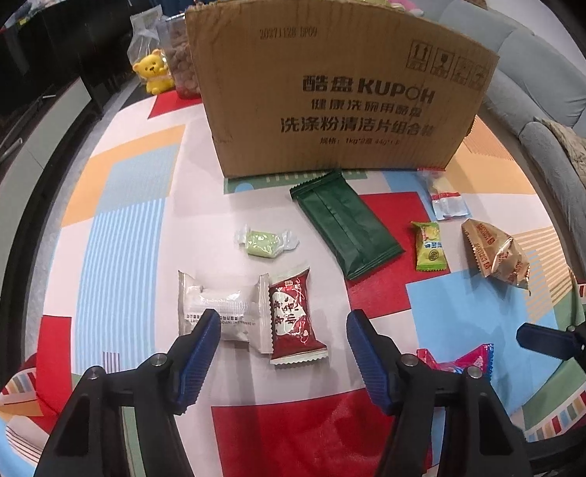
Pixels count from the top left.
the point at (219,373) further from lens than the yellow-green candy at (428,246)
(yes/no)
no
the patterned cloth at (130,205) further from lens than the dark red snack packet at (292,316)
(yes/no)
yes
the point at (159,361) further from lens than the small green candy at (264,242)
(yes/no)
no
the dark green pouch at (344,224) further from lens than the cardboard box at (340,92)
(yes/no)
yes
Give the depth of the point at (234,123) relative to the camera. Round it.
Approximately 6 in.
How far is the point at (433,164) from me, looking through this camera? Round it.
Its depth is about 8 in.
